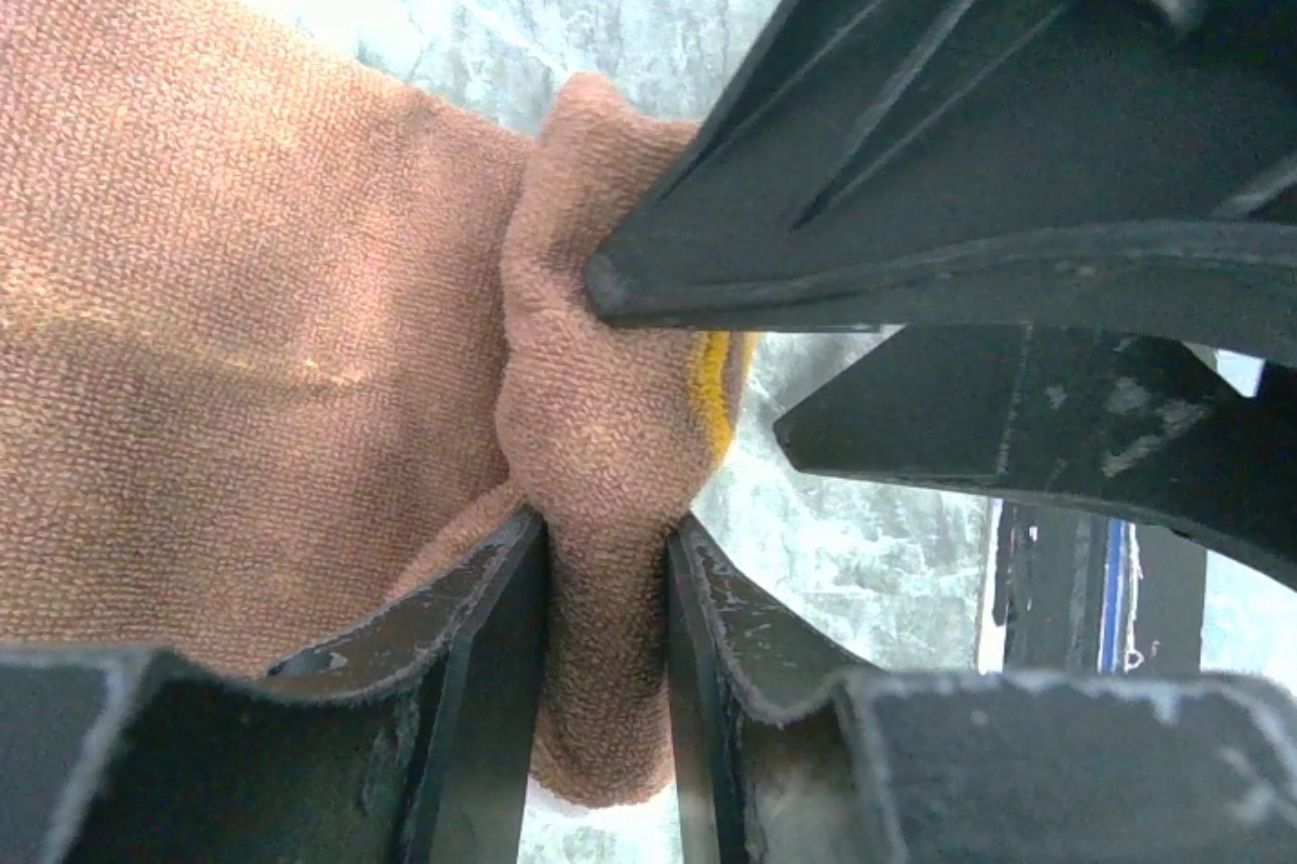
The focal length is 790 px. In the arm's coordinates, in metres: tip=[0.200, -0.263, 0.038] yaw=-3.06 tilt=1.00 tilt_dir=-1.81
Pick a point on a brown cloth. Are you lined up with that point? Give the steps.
Brown cloth: at (246, 362)
Where the gripper would land if lowered straight down: (606, 524)
Gap right in the picture ≈ -0.063 m
Gap up in the picture ≈ 0.028 m
Picture right, in the arm's axes = (cos(yaw), sin(yaw)) = (cos(-3.06), sin(-3.06)) = (-0.997, -0.082)
Picture up, in the arm's axes = (-sin(yaw), cos(yaw)) = (0.082, -0.997)
Move = gap right * picture right + gap up * picture up = -0.063 * (-0.997, -0.082) + 0.028 * (0.082, -0.997) = (0.065, -0.023) m
Target = tip + move = (0.200, -0.263) + (0.065, -0.023) = (0.265, -0.286) m
Length of the move = sqrt(0.065^2 + (-0.023)^2) = 0.069 m
Lined up (within 0.02 m)? 0.069 >= 0.02, so no
